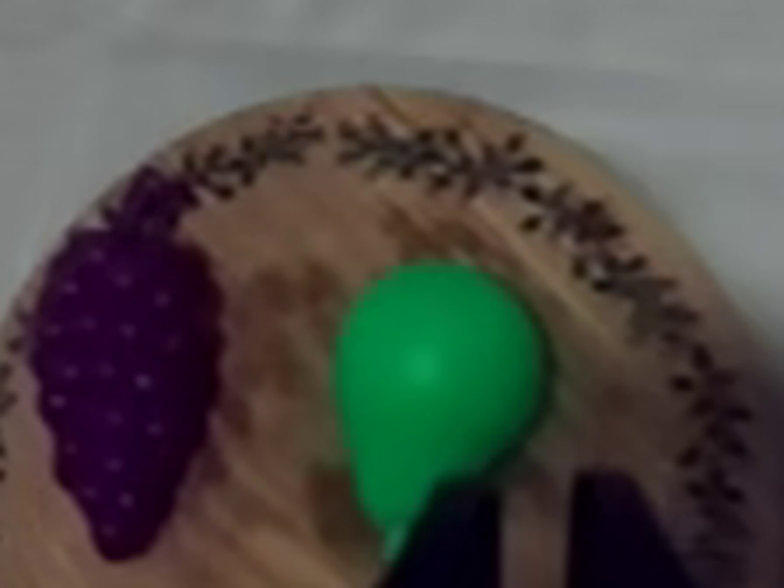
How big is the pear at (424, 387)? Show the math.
Physical size ≈ 7.0 cm
Edges: (343, 453), (527, 306)
Size in pixels = √((527 − 343)² + (453 − 306)²) = 236 px
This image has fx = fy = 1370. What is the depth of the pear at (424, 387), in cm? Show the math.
Depth = focal length × physical size / size in pixels = 1370 × 7.0 / 236 = 40.6 cm
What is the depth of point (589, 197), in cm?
43.8
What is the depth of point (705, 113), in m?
0.45
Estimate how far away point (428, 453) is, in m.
0.39
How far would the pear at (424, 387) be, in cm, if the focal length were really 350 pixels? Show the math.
Depth = focal length × physical size / size in pixels = 350 × 7.0 / 236 = 10.4 cm
